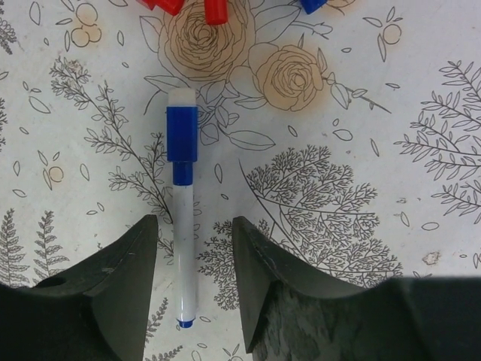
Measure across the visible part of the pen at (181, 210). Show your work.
Physical size: about 11.4 cm
Endpoints: (181, 88), (181, 327)
Size in pixels = 327 - 88 = 239 px
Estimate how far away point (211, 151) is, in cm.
14.7
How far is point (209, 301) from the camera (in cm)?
16.2
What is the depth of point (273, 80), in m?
0.139
